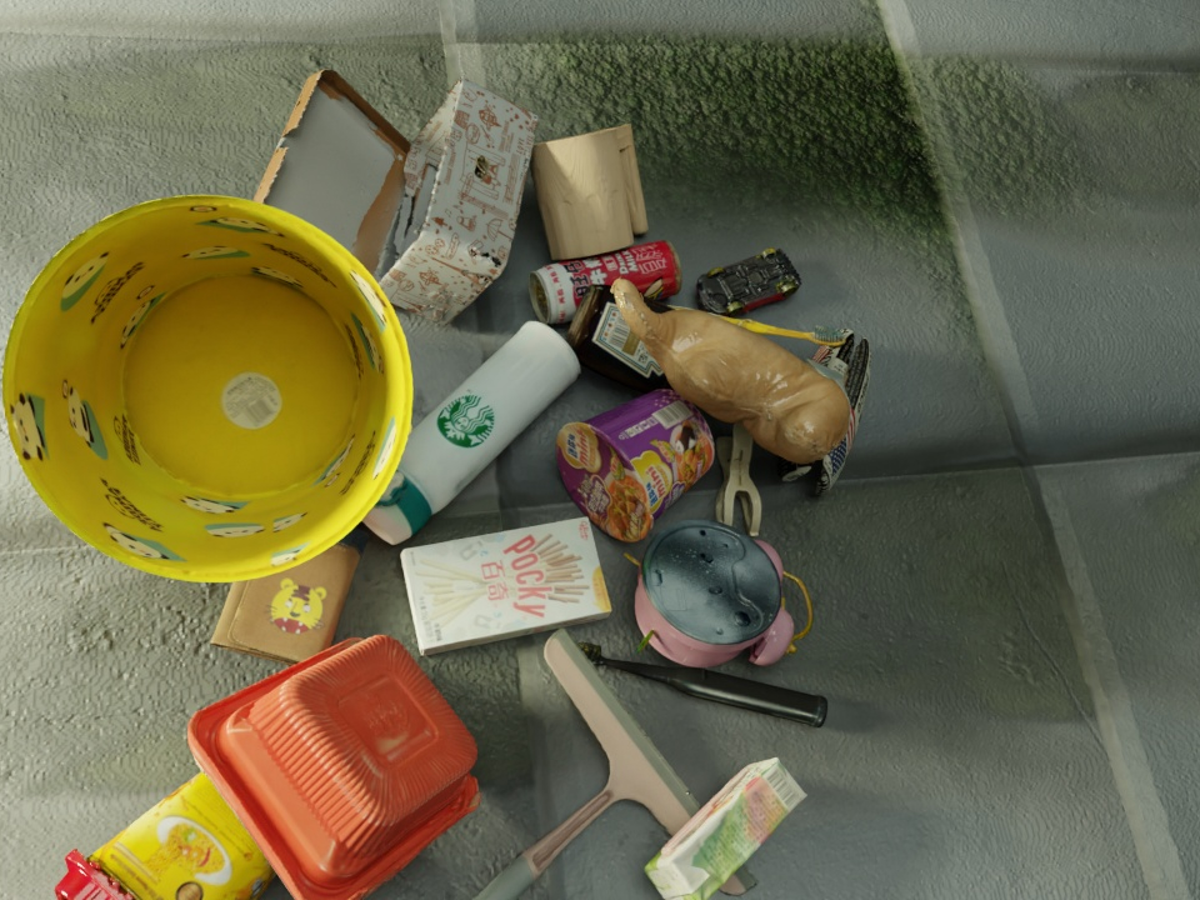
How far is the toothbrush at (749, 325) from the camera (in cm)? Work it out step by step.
Edges: (669, 309), (849, 336)
True span parallel to the image plane ≈ 16.6 cm
Span in pixels = √((849 − 669)² + (336 − 309)²) = 182 px
Focal length ≈ 1150 px
Distance = focal length × true span ÷ span in pixels = 1150 × 16.6 ÷ 182 = 104.9 cm
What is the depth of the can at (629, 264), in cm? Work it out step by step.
Edges: (531, 300), (679, 260)
True span parallel to the image plane ≈ 14.0 cm
Span in pixels = √((679 − 531)² + (300 − 260)²) = 153 px
Distance = focal length × true span ÷ span in pixels = 1150 × 14.0 ÷ 153 = 105.2 cm
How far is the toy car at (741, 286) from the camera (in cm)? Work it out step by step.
Edges: (696, 302), (795, 267)
True span parallel to the image plane ≈ 10.0 cm
Span in pixels = √((795 − 696)² + (302 − 267)²) = 105 px
Distance = focal length × true span ÷ span in pixels = 1150 × 10.0 ÷ 105 = 109.5 cm
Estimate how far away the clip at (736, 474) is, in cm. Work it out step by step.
Edges: (738, 425), (732, 526)
True span parallel to the image plane ≈ 8.8 cm
Span in pixels = √((738 − 732)² + (526 − 425)²) = 101 px
Distance = focal length × true span ÷ span in pixels = 1150 × 8.8 ÷ 101 = 100.2 cm
